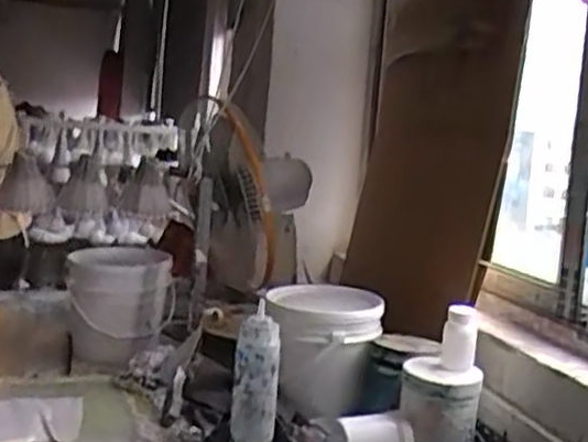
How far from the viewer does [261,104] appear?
2721 millimetres

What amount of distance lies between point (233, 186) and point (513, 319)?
65.0 cm

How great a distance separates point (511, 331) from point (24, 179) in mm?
897

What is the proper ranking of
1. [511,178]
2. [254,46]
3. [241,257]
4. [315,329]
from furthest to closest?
[254,46]
[241,257]
[511,178]
[315,329]

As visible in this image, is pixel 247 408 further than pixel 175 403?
No

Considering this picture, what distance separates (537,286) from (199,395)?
1.950 ft

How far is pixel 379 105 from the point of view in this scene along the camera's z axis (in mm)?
2151

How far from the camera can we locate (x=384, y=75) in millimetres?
2024

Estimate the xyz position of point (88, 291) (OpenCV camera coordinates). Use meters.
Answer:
(-0.403, 0.138, 1.545)

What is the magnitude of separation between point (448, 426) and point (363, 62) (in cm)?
162.9

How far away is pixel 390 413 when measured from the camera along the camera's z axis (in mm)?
1138

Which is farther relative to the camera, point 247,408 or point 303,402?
point 303,402

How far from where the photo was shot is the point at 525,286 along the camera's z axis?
50.89 inches

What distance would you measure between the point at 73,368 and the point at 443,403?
31.89 inches

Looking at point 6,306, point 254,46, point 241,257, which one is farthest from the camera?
point 254,46

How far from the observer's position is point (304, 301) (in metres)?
1.328

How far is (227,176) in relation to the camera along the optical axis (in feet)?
5.409

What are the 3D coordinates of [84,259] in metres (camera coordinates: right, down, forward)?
(-0.424, 0.077, 1.588)

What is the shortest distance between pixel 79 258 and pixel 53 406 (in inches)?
15.30

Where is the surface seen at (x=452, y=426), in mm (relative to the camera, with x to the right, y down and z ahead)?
(227, 294, 1103)

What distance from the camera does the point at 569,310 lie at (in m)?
1.188

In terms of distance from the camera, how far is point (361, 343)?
4.123 ft

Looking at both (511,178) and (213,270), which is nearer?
(511,178)
